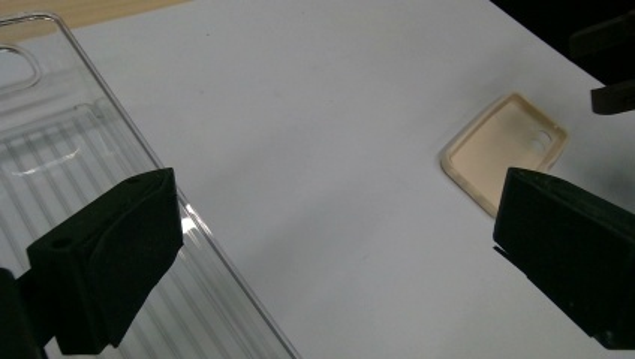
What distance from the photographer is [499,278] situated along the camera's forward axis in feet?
0.840

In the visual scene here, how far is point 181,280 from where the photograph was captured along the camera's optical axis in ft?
0.649

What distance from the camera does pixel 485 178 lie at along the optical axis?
305 mm

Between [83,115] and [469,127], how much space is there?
0.339 metres

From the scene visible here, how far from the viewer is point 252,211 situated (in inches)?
9.16

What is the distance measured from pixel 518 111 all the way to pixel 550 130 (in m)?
0.041

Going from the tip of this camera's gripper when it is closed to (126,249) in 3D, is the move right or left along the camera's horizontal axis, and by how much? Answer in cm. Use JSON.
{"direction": "left", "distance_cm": 4.8}

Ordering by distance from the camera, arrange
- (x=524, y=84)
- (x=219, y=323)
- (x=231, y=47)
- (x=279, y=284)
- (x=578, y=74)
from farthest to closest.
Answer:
1. (x=578, y=74)
2. (x=524, y=84)
3. (x=231, y=47)
4. (x=279, y=284)
5. (x=219, y=323)

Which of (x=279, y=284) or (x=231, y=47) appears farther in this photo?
(x=231, y=47)

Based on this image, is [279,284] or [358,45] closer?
[279,284]

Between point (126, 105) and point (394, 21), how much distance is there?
31.9 cm

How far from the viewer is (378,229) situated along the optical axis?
0.251m

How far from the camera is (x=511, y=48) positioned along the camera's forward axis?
1.460 feet

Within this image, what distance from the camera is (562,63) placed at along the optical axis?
0.461 metres

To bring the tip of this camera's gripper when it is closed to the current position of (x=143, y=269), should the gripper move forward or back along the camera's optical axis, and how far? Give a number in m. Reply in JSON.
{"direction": "back", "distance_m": 0.041}

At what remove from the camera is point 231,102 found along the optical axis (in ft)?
0.908

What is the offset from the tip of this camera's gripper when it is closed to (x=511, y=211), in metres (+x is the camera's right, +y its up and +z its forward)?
(0.040, -0.006, -0.029)

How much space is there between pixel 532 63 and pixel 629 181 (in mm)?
187

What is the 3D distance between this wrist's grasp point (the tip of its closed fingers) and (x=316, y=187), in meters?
0.145

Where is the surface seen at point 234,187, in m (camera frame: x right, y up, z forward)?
(-0.060, -0.006, 0.238)

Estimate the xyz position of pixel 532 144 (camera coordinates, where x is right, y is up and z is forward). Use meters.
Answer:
(0.233, 0.038, 0.349)

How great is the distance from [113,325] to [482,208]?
29.3 cm

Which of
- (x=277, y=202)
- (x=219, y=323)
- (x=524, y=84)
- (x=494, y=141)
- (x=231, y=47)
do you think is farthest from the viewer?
(x=524, y=84)

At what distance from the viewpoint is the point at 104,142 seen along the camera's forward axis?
0.229 m

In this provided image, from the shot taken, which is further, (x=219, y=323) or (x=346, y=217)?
(x=346, y=217)

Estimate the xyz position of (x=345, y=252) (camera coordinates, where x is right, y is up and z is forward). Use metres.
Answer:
(0.020, -0.052, 0.235)

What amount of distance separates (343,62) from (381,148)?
110mm
